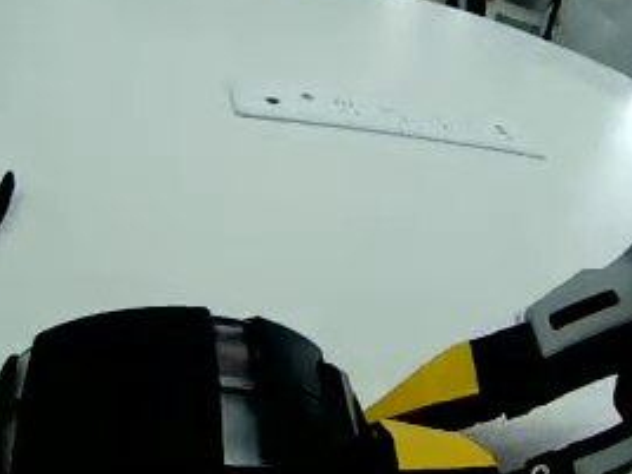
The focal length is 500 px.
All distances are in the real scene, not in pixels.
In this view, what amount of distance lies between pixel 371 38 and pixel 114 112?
37.7 centimetres

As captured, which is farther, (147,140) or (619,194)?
(619,194)

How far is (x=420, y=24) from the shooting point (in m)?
0.71

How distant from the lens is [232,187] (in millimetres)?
268

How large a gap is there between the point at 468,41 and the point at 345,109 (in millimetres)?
456

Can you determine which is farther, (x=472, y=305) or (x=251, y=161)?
(x=251, y=161)

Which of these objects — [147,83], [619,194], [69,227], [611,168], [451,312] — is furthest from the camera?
[611,168]

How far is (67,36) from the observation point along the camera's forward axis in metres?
0.37

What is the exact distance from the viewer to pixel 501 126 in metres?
0.47

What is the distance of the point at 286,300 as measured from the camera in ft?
0.72

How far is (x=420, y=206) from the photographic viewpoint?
0.31 metres

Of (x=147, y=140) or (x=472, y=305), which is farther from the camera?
(x=147, y=140)

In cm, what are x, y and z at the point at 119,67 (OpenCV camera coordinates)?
(-14.7, -13.0, 34.4)

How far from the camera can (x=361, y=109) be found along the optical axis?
1.301 feet

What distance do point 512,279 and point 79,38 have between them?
384mm

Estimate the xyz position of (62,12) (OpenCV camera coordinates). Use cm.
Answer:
(-24.2, -22.1, 41.0)

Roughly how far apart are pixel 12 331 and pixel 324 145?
231 millimetres

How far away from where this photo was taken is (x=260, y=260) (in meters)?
0.23

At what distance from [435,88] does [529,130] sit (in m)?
0.11

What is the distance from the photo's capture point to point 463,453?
93 millimetres

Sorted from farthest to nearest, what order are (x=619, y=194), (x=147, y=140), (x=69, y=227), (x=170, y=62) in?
(x=619, y=194), (x=170, y=62), (x=147, y=140), (x=69, y=227)

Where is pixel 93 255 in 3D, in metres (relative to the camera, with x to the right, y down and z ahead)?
(-0.096, 0.009, 0.203)

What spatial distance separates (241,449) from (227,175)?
21.6 centimetres
